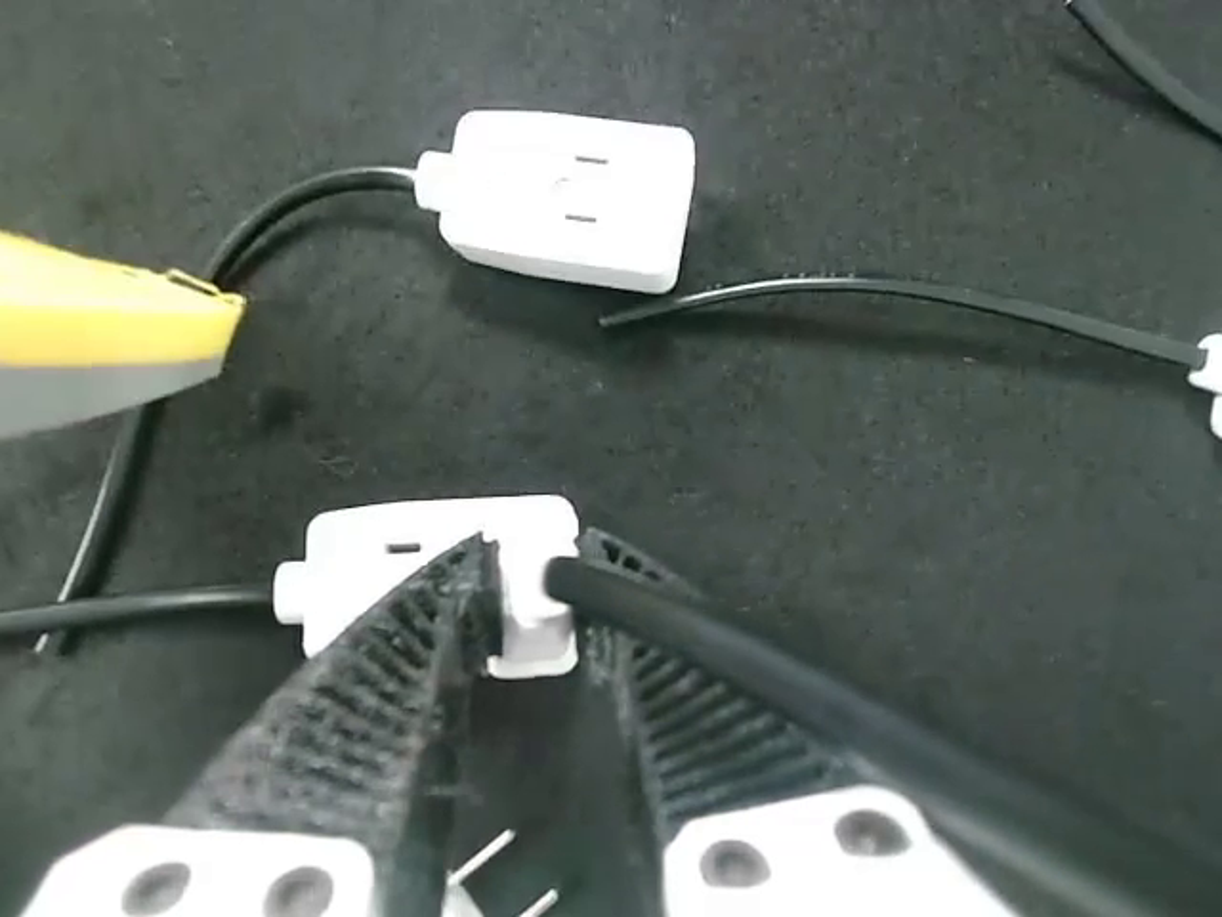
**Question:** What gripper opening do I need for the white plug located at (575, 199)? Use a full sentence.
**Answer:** The white plug located at (575, 199) measures 31 mm across.

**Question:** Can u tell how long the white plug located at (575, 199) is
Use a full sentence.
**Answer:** Taking its longest dimension, the white plug located at (575, 199) measures about 56 mm.

